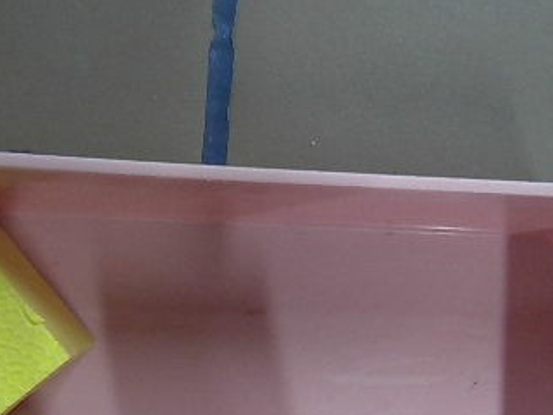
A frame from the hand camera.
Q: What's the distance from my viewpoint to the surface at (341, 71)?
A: 33.5 cm
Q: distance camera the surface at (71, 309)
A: 31.6 cm
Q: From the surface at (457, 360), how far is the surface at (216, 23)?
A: 17.1 cm
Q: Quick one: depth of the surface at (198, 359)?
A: 31.9 cm
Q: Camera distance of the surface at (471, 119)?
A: 33.9 cm
